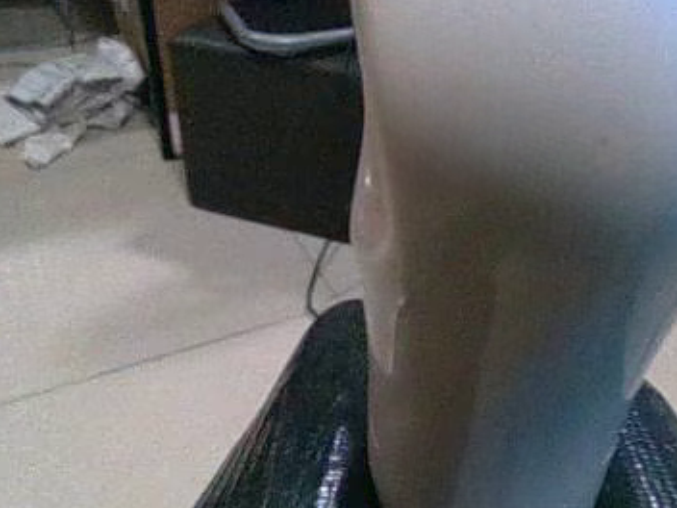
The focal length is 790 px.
the point at (612,451) depth:
6.0 cm
the point at (10,101) depth:
147.5 cm
the point at (354,395) depth:
6.6 cm
